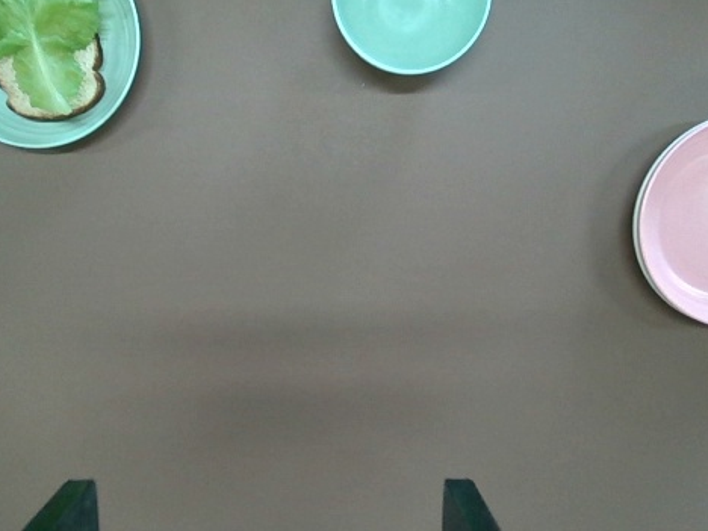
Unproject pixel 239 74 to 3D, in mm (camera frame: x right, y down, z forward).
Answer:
(-108, -180, 547)

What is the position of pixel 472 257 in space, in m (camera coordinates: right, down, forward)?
(0.114, -0.007, 0.578)

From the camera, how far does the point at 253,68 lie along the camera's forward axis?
547 mm

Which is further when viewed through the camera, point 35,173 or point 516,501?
point 516,501

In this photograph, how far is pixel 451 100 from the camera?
560mm

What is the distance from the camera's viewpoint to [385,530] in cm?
60.7

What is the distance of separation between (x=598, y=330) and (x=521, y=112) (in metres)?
0.23

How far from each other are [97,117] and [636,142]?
506mm

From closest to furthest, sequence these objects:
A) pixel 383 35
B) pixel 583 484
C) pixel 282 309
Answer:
pixel 383 35 → pixel 282 309 → pixel 583 484

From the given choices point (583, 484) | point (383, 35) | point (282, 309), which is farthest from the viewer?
point (583, 484)

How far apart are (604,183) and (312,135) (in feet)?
0.93

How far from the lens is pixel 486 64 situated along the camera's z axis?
0.56 m

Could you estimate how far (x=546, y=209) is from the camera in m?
0.58

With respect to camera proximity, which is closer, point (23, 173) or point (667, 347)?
point (23, 173)

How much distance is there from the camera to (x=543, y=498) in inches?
24.07

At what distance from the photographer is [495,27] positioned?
1.819 ft

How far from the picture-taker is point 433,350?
0.59m

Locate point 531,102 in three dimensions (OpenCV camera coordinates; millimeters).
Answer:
(166, -153, 564)

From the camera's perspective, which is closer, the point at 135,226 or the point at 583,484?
the point at 135,226

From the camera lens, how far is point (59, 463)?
0.58 meters

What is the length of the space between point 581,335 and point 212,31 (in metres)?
0.46

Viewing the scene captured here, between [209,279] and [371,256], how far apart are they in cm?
16.0

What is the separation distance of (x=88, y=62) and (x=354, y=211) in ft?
0.93
